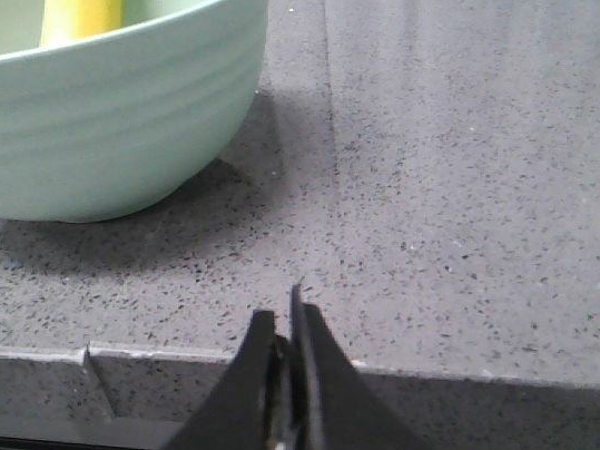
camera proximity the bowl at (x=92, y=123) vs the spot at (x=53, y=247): The bowl at (x=92, y=123)
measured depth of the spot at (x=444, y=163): 27.4 centimetres
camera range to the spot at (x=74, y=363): 19.3 centimetres
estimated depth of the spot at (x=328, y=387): 8.3 centimetres
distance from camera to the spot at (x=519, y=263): 21.2 centimetres
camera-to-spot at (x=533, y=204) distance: 24.1 centimetres
